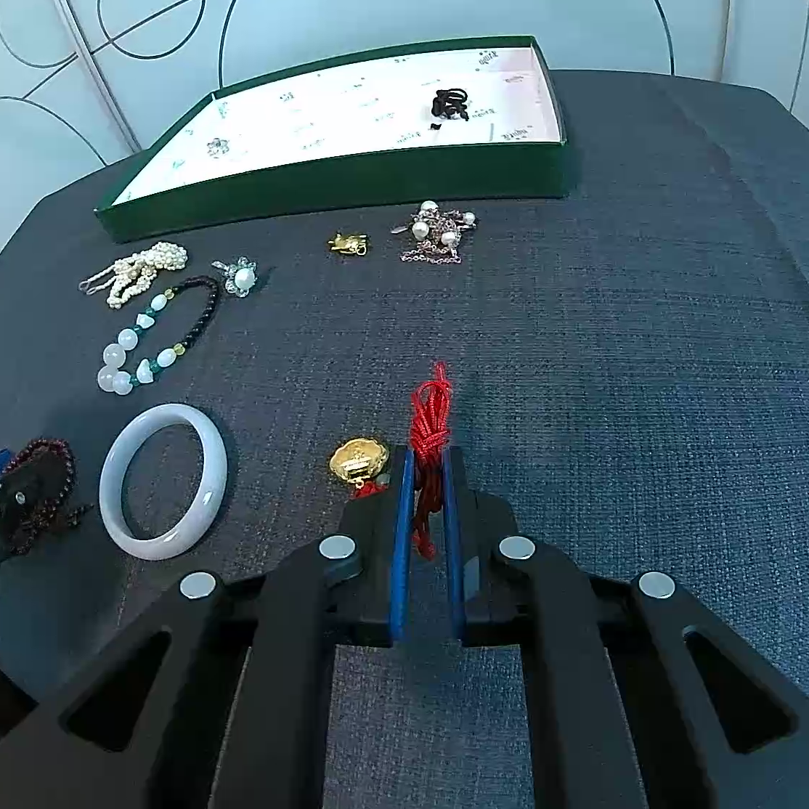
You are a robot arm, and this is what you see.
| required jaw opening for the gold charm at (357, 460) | 1.9 centimetres |
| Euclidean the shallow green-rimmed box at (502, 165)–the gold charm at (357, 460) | 15.8 centimetres |
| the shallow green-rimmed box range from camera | 21.1 centimetres |
